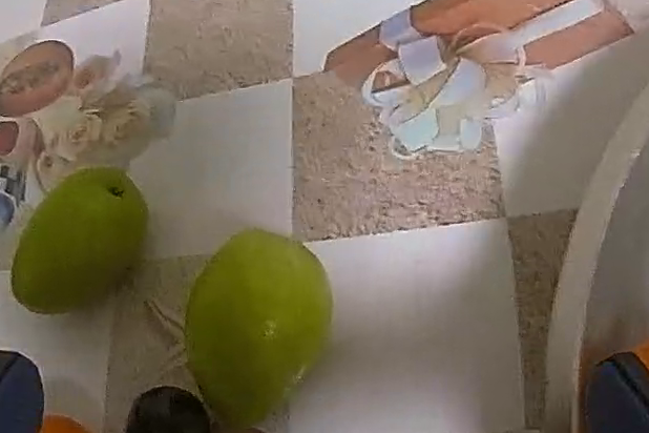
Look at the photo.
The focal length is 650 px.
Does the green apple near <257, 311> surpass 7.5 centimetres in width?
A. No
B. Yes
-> A. No
